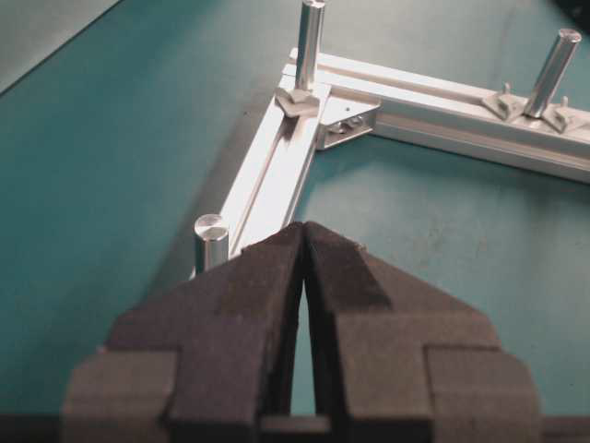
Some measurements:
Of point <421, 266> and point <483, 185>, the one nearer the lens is point <421, 266>.
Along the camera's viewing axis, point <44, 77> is 38 centimetres out.
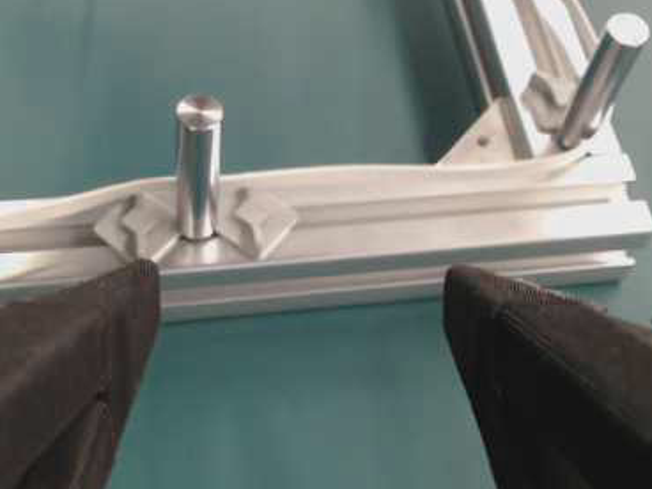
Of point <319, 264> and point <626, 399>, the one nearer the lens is point <626, 399>.
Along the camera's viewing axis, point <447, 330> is 17 centimetres out.
